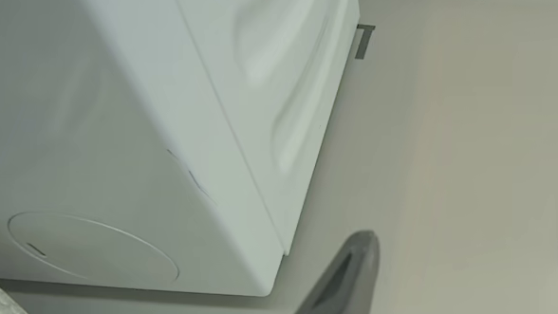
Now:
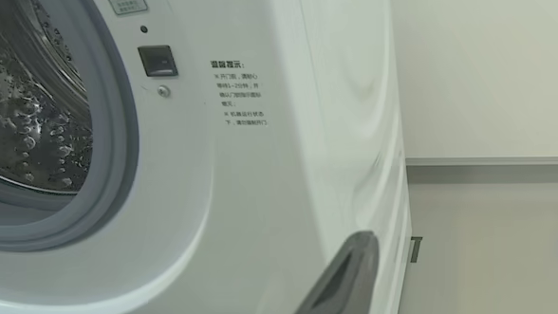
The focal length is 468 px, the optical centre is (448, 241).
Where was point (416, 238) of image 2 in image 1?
[364, 27]
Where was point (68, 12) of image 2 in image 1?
out of view
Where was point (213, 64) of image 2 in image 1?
out of view
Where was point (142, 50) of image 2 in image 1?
out of view
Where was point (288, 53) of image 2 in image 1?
out of view
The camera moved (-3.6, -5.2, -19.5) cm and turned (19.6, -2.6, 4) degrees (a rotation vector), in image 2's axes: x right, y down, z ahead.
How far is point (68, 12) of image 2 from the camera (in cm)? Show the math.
Match in image 1: out of view, so can't triangulate
Depth ≈ 29.5 cm
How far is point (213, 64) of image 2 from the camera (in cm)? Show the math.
Match in image 1: out of view, so can't triangulate
Depth ≈ 30.4 cm
